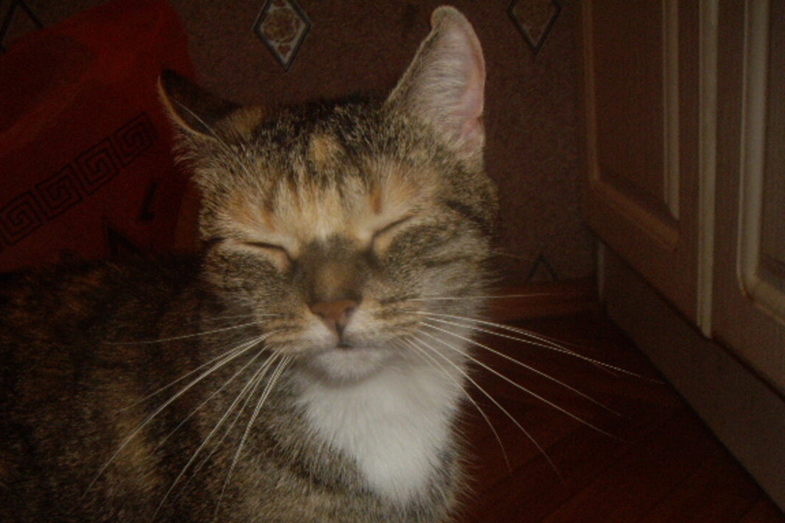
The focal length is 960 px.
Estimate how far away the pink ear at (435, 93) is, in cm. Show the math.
Endpoints: (456, 9), (457, 157)
Real span: about 5.8 cm
Span in the image = sqrt((457 - 456)^2 + (157 - 9)^2) = 148 px
Depth = focal length * real span / span in the image = 960 * 5.8 / 148 = 37.6 cm
